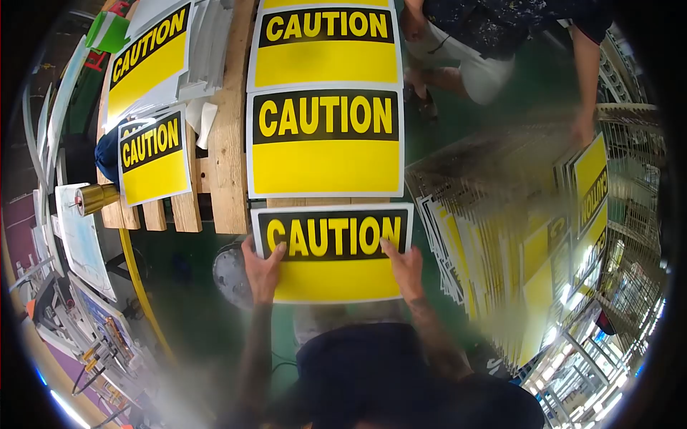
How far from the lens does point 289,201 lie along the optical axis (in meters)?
0.52

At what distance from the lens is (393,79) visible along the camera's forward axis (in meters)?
0.41

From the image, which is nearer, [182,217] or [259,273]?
[259,273]

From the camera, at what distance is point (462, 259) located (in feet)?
2.53

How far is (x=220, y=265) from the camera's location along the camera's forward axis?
2.383ft

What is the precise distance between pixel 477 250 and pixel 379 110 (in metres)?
0.53

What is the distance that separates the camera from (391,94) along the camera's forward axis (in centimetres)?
42.1

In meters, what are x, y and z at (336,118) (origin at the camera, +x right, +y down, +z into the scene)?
(-0.001, -0.209, 0.436)

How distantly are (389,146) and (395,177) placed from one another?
0.07 metres

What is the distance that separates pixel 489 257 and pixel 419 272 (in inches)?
11.60

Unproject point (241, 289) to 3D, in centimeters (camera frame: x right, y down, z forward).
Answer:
(-36.3, 27.9, 74.6)

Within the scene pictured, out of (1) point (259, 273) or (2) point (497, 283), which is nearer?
(1) point (259, 273)

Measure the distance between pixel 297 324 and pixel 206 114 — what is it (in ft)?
2.12

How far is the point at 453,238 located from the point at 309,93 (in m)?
0.71

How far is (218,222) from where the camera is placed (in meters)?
0.54

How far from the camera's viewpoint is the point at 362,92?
417 mm

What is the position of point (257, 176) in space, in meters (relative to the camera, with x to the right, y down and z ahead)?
(-0.179, -0.090, 0.468)

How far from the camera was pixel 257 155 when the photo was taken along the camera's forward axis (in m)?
0.46

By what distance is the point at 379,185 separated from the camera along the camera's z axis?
474 millimetres

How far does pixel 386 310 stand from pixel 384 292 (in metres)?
0.09
